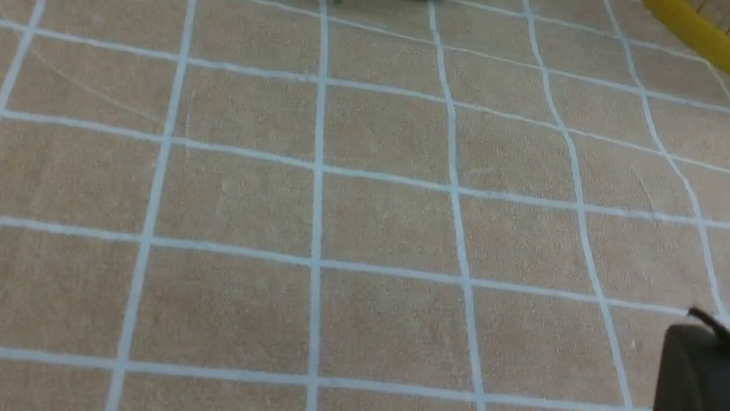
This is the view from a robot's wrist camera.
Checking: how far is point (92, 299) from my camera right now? Approximately 8.5 inches.
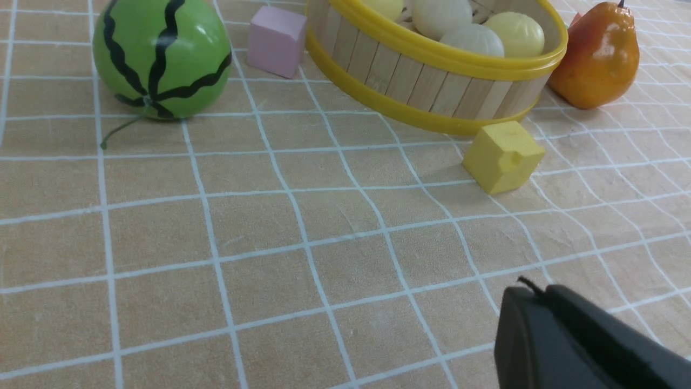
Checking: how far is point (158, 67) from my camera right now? Approximately 10.3 inches.
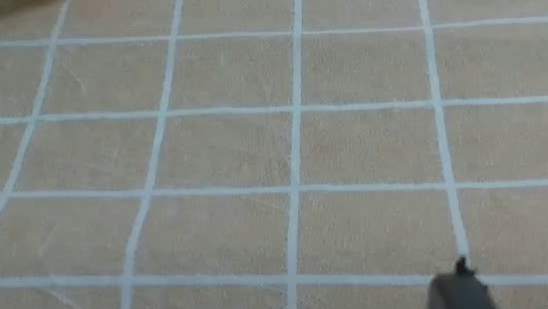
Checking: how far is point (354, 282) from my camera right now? Approximately 10.4 inches.
